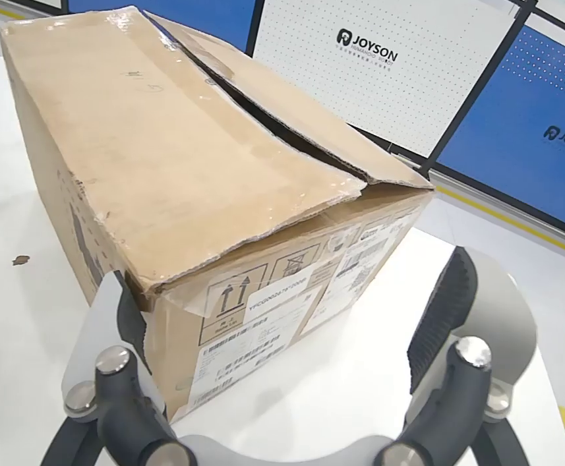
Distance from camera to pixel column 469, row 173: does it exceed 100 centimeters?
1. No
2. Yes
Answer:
2.
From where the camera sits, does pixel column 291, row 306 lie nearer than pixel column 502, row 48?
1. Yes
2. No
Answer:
1.
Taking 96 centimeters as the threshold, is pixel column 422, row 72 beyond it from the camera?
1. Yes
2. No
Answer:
1.
